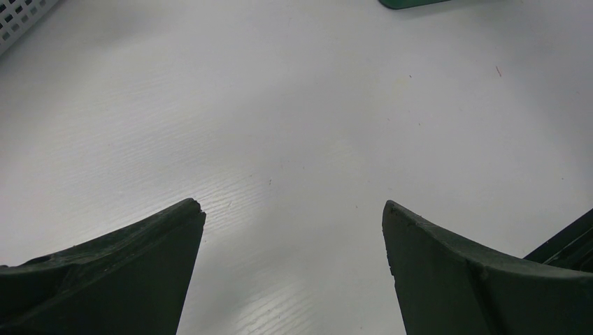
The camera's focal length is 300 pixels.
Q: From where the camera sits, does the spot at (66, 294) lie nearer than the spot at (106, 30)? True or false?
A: true
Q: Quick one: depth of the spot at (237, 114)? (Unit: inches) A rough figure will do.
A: 12 in
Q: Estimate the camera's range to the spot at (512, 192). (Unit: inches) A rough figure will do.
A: 14 in
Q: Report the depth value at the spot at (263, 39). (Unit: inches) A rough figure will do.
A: 13 in
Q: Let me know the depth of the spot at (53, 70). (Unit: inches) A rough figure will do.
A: 11 in
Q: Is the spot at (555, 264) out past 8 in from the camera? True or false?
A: true
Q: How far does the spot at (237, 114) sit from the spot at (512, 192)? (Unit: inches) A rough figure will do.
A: 13 in
